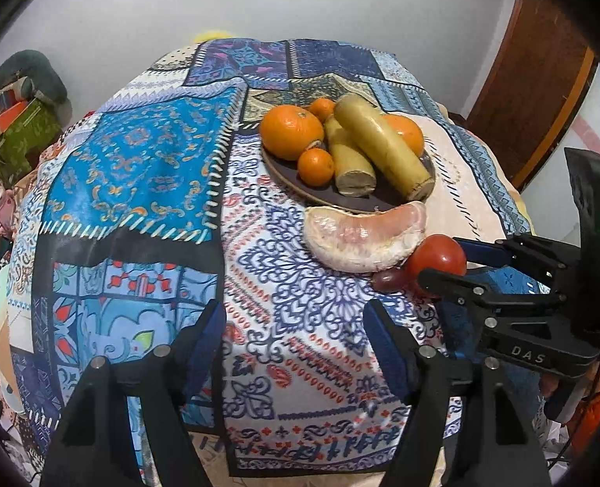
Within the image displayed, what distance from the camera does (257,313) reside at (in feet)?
0.510

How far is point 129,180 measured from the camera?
185mm

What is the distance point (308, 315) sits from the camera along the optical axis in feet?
0.506

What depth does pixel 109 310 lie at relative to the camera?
12.5 centimetres

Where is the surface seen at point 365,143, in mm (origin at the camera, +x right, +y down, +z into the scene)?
(56, -85, 186)

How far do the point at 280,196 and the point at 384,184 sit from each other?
101mm

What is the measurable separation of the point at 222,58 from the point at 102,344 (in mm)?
463

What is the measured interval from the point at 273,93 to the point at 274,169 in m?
0.221

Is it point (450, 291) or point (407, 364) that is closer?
point (407, 364)

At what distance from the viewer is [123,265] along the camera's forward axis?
0.143 m

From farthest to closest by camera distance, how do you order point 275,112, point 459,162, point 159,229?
1. point 459,162
2. point 275,112
3. point 159,229

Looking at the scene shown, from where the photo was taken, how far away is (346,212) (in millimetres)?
184

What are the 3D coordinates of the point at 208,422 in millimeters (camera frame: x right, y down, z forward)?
(-53, 105, 103)

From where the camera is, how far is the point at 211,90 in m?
0.306

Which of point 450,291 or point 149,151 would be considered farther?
point 149,151

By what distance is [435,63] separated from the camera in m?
1.149

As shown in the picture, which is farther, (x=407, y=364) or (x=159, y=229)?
(x=159, y=229)

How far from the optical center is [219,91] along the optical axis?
0.299 meters

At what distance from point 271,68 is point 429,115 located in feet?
1.090

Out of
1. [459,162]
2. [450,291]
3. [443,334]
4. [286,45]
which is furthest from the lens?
[286,45]

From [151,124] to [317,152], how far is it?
0.206m

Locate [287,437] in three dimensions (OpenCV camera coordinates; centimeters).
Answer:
(-0.7, 11.0, 10.3)

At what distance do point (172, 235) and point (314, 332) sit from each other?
13.3cm
